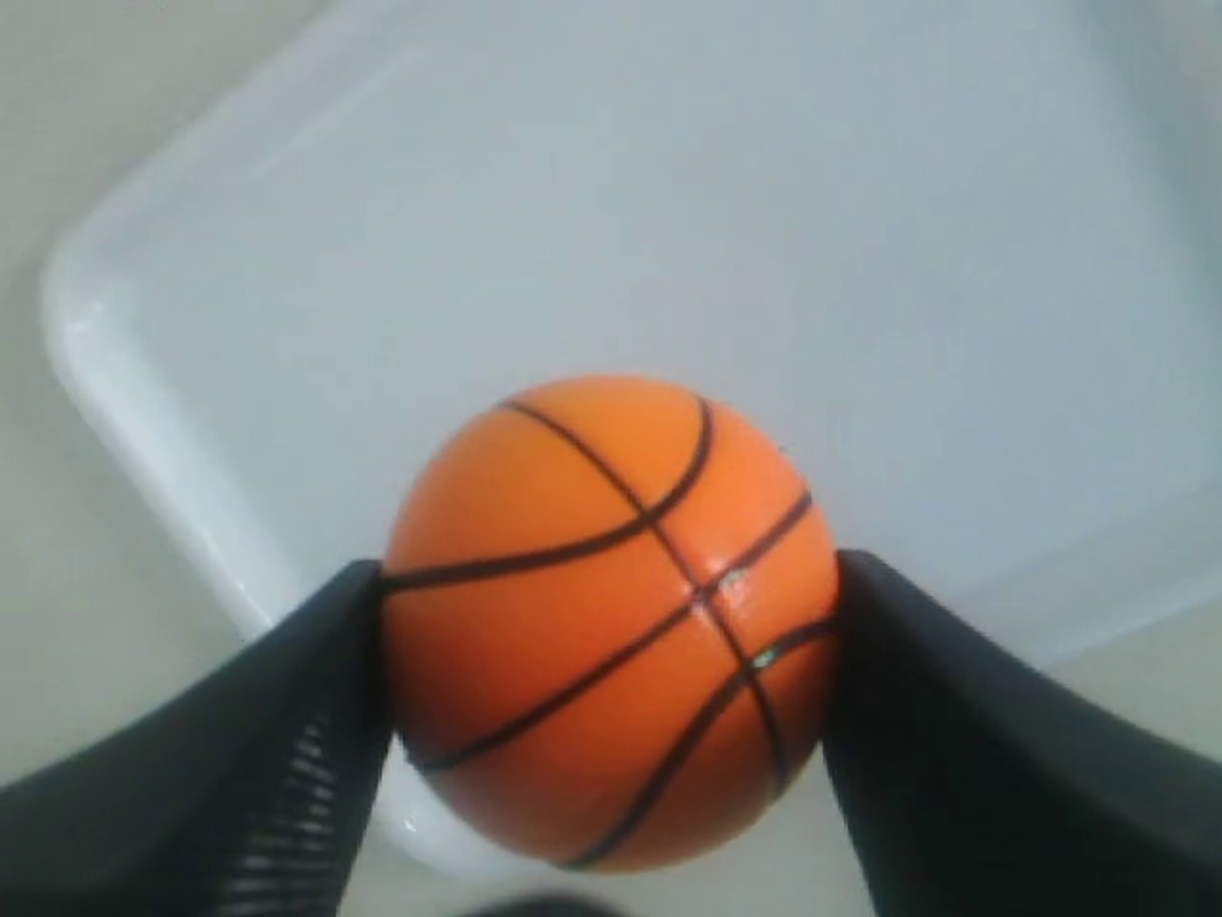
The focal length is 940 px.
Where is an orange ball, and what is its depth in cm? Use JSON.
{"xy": [613, 558], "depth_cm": 9.8}
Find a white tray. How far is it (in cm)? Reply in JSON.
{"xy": [892, 224], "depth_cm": 19.7}
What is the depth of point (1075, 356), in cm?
19.7
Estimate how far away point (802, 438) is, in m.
0.21
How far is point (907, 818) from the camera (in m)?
0.09
